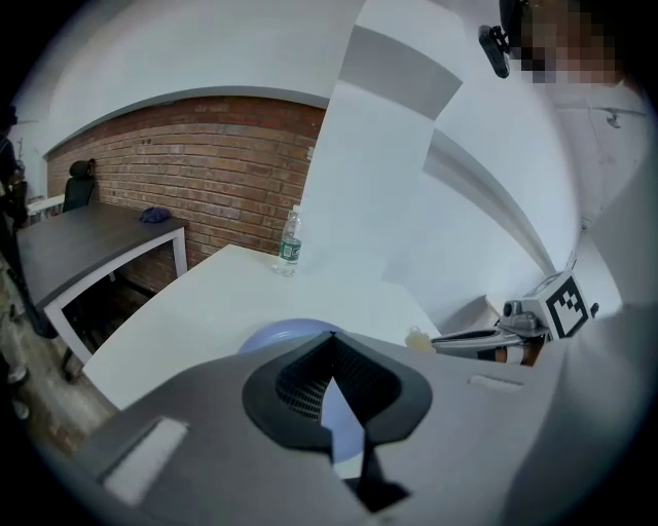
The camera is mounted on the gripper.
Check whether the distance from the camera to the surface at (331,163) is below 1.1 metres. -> yes
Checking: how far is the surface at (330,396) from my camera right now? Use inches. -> Looks like 8 inches.
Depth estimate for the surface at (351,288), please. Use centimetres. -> Estimated at 55 centimetres.
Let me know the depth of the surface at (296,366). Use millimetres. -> Looks like 70 millimetres.
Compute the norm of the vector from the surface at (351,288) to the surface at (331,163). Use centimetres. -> That's roughly 45 centimetres.
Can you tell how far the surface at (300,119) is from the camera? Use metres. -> Estimated at 0.55 metres.
